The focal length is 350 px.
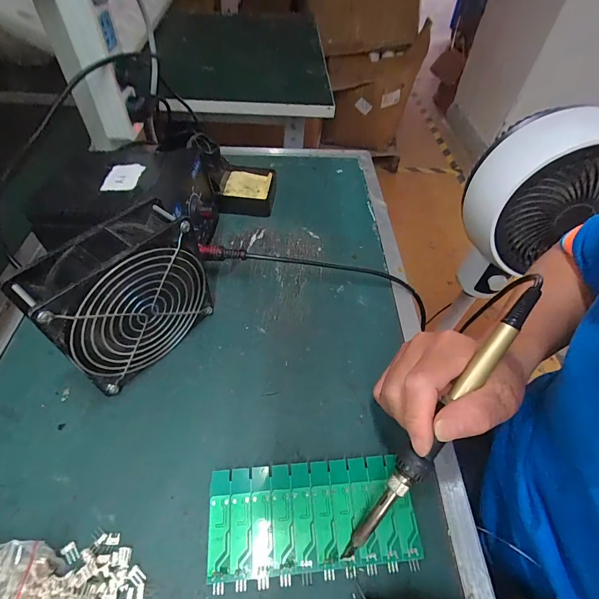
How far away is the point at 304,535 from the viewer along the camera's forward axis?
0.230 m

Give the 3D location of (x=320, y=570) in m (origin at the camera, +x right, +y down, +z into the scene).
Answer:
(0.013, 0.173, 0.221)

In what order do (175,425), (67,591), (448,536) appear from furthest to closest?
(175,425), (448,536), (67,591)

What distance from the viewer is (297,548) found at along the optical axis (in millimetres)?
226

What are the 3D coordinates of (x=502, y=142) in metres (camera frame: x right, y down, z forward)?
(0.308, -0.238, 0.525)

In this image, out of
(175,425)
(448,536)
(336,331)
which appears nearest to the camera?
(448,536)

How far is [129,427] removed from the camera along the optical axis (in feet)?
0.893

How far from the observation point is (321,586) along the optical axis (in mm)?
219

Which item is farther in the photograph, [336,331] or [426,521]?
[336,331]

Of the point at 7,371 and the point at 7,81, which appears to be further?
the point at 7,81

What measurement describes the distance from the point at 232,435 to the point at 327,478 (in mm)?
80

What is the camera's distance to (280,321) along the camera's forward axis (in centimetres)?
34.4

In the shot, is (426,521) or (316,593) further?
(426,521)

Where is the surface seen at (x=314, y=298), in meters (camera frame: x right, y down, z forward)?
(0.016, -0.001, 0.363)

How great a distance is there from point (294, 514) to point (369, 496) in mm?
54

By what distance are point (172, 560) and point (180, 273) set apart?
0.197 m

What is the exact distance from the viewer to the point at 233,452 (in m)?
0.266

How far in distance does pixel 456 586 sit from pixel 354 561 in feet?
0.222

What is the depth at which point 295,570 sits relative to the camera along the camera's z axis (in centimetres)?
22.1

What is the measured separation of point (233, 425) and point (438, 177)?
1.981 m

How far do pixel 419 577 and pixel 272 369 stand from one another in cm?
17.9

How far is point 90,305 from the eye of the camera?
22.3cm

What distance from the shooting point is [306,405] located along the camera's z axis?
0.292 m
